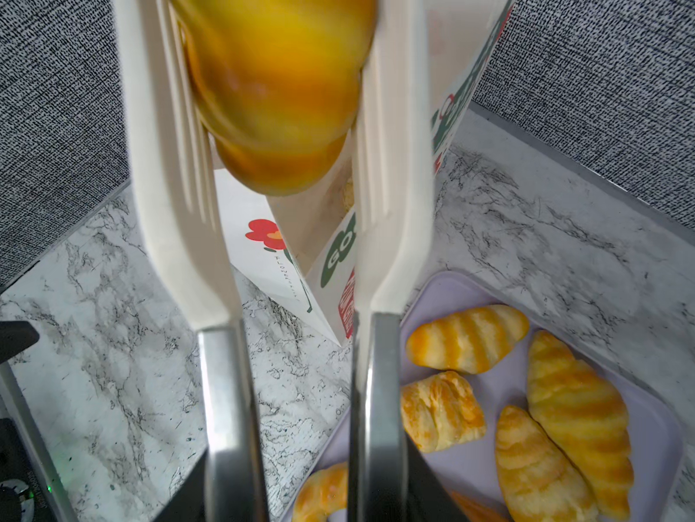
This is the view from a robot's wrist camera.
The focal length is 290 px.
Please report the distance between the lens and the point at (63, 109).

~0.355 m

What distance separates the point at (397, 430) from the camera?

~0.063 m

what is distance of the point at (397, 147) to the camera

~0.064 m

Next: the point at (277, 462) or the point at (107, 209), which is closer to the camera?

The point at (277, 462)

